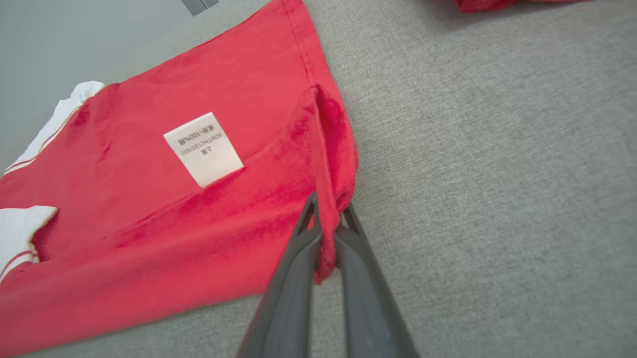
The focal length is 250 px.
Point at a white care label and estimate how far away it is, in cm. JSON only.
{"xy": [197, 140], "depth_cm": 12.6}
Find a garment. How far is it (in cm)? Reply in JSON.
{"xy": [158, 246], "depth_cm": 14.8}
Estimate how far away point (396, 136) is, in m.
0.142
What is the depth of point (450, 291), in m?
0.109
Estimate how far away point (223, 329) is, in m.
0.134
